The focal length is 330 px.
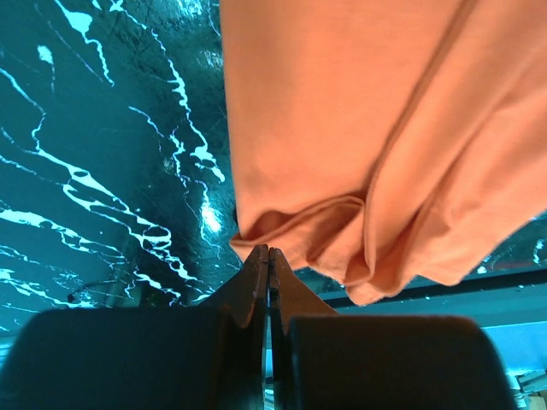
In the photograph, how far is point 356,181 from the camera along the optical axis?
17.4 centimetres

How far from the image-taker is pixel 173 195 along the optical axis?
188 millimetres

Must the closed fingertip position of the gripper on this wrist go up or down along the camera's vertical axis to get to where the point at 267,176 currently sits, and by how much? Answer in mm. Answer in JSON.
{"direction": "up", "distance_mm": 35}

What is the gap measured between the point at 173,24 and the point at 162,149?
0.061 metres

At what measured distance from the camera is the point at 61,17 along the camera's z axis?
0.111 m

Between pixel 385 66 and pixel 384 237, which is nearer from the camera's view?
pixel 385 66

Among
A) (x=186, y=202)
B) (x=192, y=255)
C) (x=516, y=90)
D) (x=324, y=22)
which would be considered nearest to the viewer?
(x=324, y=22)

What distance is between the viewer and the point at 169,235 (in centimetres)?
22.2

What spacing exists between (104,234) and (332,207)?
0.487 feet

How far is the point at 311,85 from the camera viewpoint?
0.132 m

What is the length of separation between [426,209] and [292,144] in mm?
83

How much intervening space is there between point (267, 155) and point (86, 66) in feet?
0.267

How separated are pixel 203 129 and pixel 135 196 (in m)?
0.066

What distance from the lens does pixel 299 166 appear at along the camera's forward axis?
164mm

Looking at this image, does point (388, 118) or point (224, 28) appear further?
point (388, 118)

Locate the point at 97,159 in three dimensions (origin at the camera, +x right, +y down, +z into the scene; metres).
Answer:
(-0.088, -0.024, 0.164)

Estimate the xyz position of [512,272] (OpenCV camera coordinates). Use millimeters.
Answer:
(211, 57, 292)

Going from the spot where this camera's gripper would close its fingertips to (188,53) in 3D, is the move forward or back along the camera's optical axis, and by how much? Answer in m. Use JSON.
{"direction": "back", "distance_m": 0.027}

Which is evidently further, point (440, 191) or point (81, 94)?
point (440, 191)

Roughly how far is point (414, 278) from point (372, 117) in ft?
0.643

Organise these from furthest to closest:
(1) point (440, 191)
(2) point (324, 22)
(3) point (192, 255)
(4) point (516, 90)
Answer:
(3) point (192, 255) → (1) point (440, 191) → (4) point (516, 90) → (2) point (324, 22)

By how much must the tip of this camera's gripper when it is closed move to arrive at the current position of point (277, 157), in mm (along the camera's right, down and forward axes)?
(3, -44, 11)

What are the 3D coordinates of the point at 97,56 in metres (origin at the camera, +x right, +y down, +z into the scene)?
(-0.066, -0.056, 0.122)

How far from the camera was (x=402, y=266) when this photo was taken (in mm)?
195

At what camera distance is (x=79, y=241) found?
8.81 inches

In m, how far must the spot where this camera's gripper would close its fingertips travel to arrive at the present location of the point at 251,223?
0.048

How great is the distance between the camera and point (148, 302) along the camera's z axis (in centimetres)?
31.6
